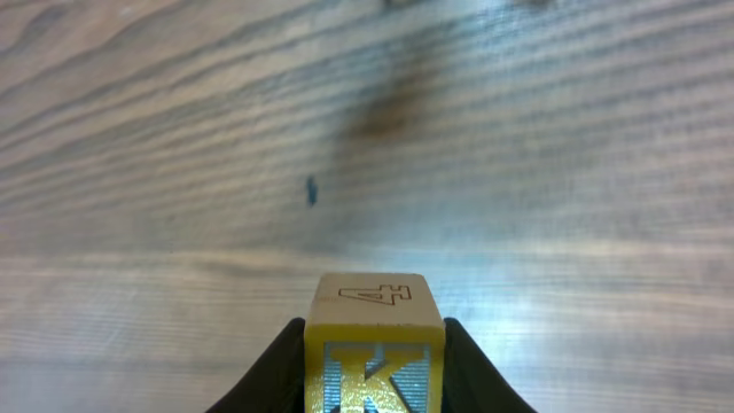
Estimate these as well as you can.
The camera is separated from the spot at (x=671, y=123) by 14.1cm.
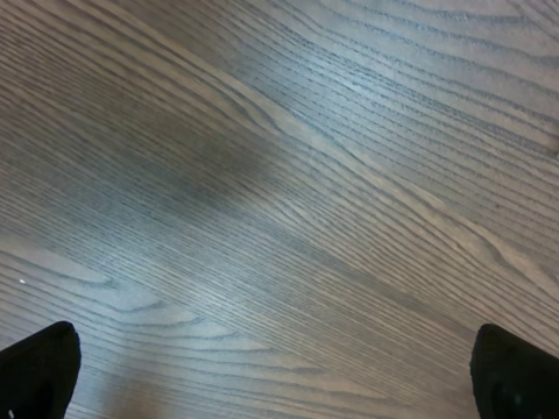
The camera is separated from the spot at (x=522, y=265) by 29.7cm.
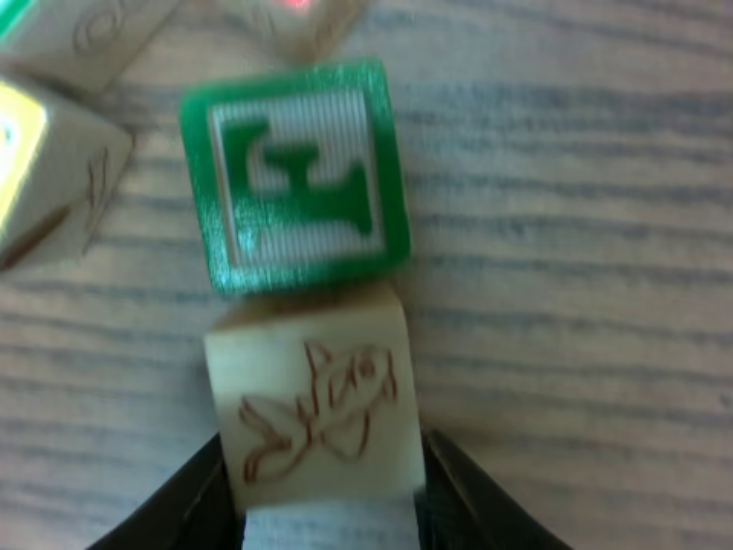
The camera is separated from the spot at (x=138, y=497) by 10.6cm.
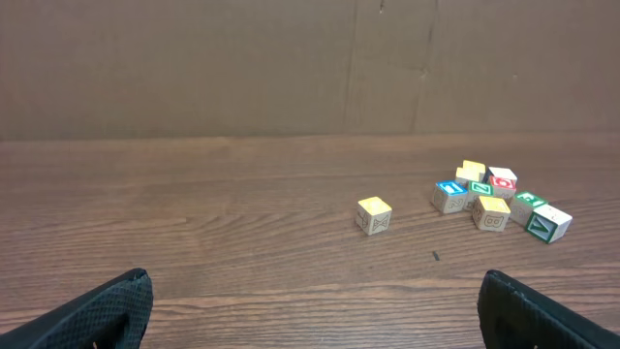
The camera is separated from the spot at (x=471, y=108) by 64.8cm.
